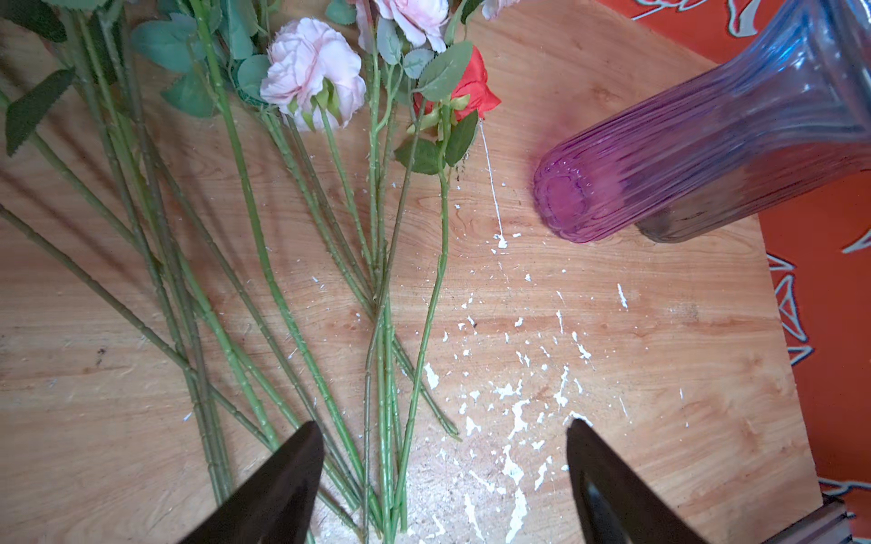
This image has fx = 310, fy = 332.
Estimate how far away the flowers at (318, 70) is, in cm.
21.1
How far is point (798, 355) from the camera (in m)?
0.545
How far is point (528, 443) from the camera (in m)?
0.285
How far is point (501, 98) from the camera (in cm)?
34.7
